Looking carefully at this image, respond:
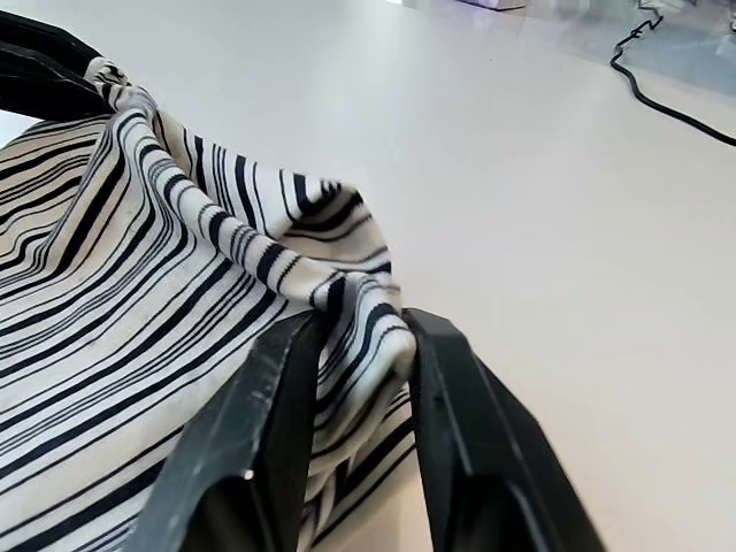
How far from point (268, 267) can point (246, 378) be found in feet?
0.142

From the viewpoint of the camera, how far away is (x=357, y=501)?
0.315ft

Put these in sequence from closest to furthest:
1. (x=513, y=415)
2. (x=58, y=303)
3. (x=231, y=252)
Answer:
1. (x=513, y=415)
2. (x=231, y=252)
3. (x=58, y=303)

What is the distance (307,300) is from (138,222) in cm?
11.3

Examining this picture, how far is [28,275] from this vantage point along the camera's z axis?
16.0 centimetres

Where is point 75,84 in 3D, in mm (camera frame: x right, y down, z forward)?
(-135, -98, 159)

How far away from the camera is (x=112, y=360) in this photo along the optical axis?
0.415ft

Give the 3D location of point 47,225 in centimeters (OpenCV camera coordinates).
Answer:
(-15.7, -3.4, 17.1)

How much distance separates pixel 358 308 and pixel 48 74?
0.187 m

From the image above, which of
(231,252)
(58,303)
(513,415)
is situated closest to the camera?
(513,415)

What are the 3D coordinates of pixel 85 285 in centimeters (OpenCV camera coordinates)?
(-12.5, -0.4, 15.5)

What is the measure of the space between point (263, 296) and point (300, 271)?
24 mm

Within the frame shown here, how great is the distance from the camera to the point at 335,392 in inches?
3.51

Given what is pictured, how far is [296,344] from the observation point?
72 mm

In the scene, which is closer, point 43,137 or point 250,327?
point 250,327

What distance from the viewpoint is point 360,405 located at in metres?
0.084

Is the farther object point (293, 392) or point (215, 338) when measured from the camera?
point (215, 338)

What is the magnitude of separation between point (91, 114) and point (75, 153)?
0.022 meters

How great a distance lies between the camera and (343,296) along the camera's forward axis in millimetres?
92

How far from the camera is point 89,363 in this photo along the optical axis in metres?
0.127

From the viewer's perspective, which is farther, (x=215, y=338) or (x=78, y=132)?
(x=78, y=132)

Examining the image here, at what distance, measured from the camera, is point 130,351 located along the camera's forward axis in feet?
0.420

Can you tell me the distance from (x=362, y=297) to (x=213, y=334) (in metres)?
0.064
